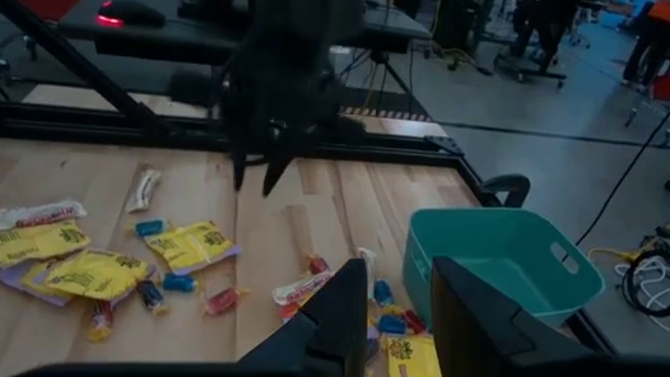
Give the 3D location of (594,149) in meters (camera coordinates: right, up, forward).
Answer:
(2.060, 0.309, 3.221)

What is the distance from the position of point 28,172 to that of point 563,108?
169.19 inches

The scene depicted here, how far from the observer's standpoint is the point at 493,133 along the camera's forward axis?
3123 mm

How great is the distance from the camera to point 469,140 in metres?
2.938

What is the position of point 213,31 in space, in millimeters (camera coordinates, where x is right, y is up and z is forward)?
(-266, 345, 930)

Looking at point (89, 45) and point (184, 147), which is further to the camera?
point (89, 45)

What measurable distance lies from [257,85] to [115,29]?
24.91 inches

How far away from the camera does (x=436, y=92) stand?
3.632 m

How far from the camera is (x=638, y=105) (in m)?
4.289

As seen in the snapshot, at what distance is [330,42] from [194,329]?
0.938 ft

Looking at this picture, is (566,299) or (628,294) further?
(628,294)

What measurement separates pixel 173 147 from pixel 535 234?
53.0 centimetres

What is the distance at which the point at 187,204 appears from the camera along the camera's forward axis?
1.772 ft

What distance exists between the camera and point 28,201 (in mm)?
493

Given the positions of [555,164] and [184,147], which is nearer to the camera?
[184,147]

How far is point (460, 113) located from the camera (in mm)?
3306

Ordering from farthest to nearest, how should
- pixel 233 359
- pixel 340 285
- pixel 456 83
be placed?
pixel 456 83
pixel 233 359
pixel 340 285

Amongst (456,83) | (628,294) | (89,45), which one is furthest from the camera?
(456,83)

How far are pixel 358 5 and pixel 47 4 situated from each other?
243.1 cm

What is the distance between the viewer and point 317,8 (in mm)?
305

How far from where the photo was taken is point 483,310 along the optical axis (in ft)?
0.237

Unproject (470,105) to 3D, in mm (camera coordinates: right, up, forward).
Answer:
(1155, 708, 3517)

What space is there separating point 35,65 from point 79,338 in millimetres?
2932
